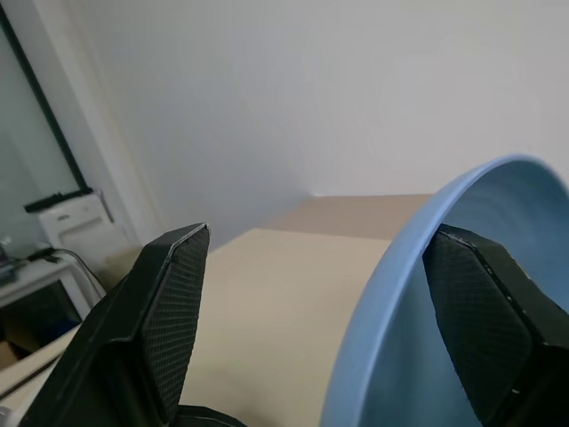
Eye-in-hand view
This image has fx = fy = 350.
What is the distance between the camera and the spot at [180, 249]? I'd say 0.078 meters.
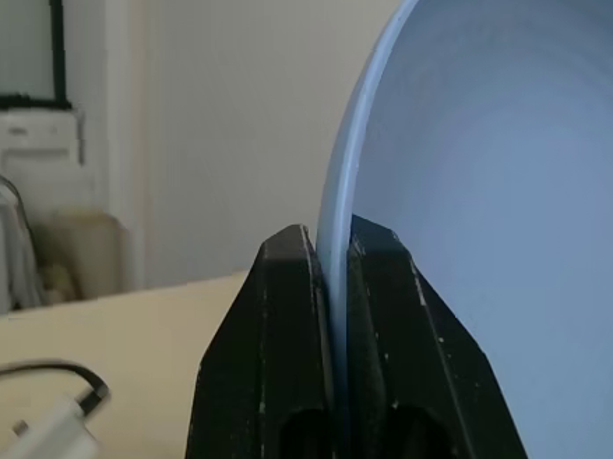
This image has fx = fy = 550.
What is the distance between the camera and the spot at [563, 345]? I'd say 0.153 meters.
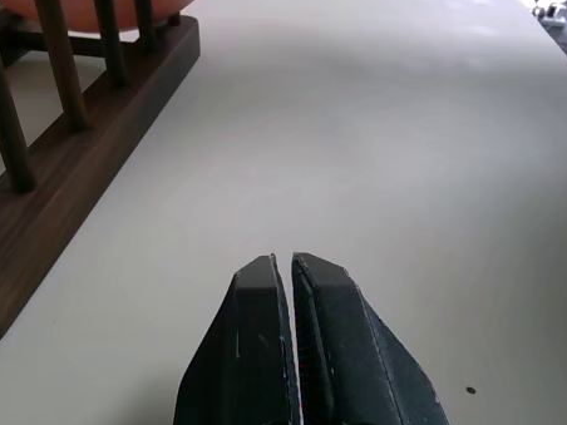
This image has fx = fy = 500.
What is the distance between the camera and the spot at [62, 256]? I'd say 0.161 meters.
